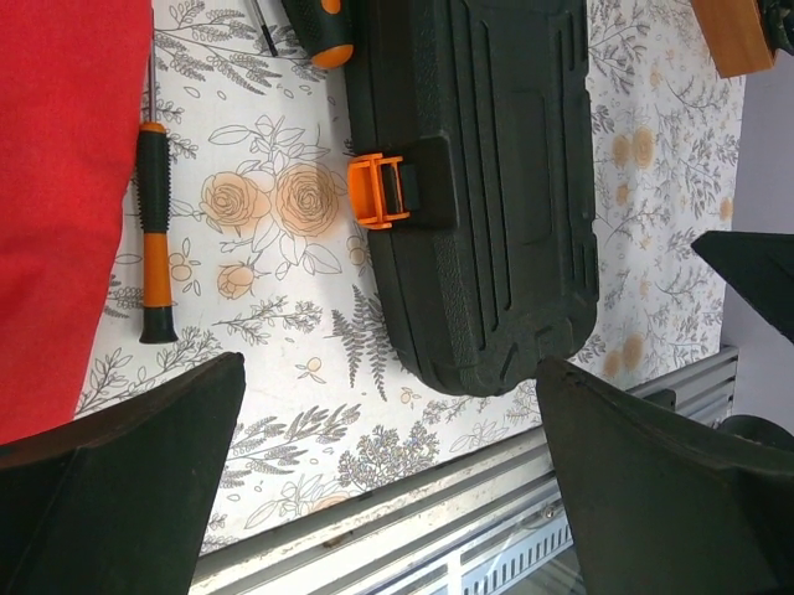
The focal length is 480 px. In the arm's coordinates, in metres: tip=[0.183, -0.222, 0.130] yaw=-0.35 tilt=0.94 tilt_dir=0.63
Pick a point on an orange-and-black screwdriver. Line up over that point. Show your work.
Orange-and-black screwdriver: at (153, 164)
Going straight down, the gripper lands at: (246, 314)
Error right in the image ≈ -0.041 m
Error up in the image ≈ 0.069 m
Image right, in the arm's axes = (cos(yaw), sin(yaw)) = (cos(-0.35), sin(-0.35)) = (0.939, -0.343)
Image up, in the arm's axes = (-sin(yaw), cos(yaw)) = (0.343, 0.939)
Move = error right × image right + error up × image up = -0.041 × (0.939, -0.343) + 0.069 × (0.343, 0.939) = (-0.015, 0.079) m
Goal = tip + move = (0.183, -0.222) + (-0.015, 0.079) = (0.168, -0.143) m
Length of the move = √((-0.015)² + 0.079²) = 0.080 m
Lined up already (within 0.02 m)? 0.080 ≥ 0.02, so no
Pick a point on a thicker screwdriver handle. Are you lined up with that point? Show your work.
Thicker screwdriver handle: at (320, 21)
Going straight down, the gripper lands at: (246, 314)
Error right in the image ≈ 0.031 m
Error up in the image ≈ 0.139 m
Image right, in the arm's axes = (cos(yaw), sin(yaw)) = (cos(-0.35), sin(-0.35)) = (0.939, -0.343)
Image up, in the arm's axes = (-sin(yaw), cos(yaw)) = (0.343, 0.939)
Move = error right × image right + error up × image up = 0.031 × (0.939, -0.343) + 0.139 × (0.343, 0.939) = (0.077, 0.120) m
Goal = tip + move = (0.183, -0.222) + (0.077, 0.120) = (0.260, -0.102) m
Length of the move = √(0.077² + 0.120²) = 0.143 m
Lined up (within 0.02 m)? 0.143 ≥ 0.02, so no
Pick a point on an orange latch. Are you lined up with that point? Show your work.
Orange latch: at (374, 174)
Going straight down, the gripper lands at: (246, 314)
Error right in the image ≈ 0.053 m
Error up in the image ≈ 0.070 m
Image right, in the arm's axes = (cos(yaw), sin(yaw)) = (cos(-0.35), sin(-0.35)) = (0.939, -0.343)
Image up, in the arm's axes = (-sin(yaw), cos(yaw)) = (0.343, 0.939)
Move = error right × image right + error up × image up = 0.053 × (0.939, -0.343) + 0.070 × (0.343, 0.939) = (0.074, 0.048) m
Goal = tip + move = (0.183, -0.222) + (0.074, 0.048) = (0.257, -0.174) m
Length of the move = √(0.074² + 0.048²) = 0.088 m
Lined up (within 0.02 m)? 0.088 ≥ 0.02, so no
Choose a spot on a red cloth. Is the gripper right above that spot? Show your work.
Red cloth: at (72, 65)
Going straight down, the gripper lands at: (246, 314)
Error right in the image ≈ -0.068 m
Error up in the image ≈ 0.100 m
Image right, in the arm's axes = (cos(yaw), sin(yaw)) = (cos(-0.35), sin(-0.35)) = (0.939, -0.343)
Image up, in the arm's axes = (-sin(yaw), cos(yaw)) = (0.343, 0.939)
Move = error right × image right + error up × image up = -0.068 × (0.939, -0.343) + 0.100 × (0.343, 0.939) = (-0.030, 0.117) m
Goal = tip + move = (0.183, -0.222) + (-0.030, 0.117) = (0.153, -0.105) m
Length of the move = √((-0.030)² + 0.117²) = 0.121 m
Lined up (within 0.02 m)? 0.121 ≥ 0.02, so no
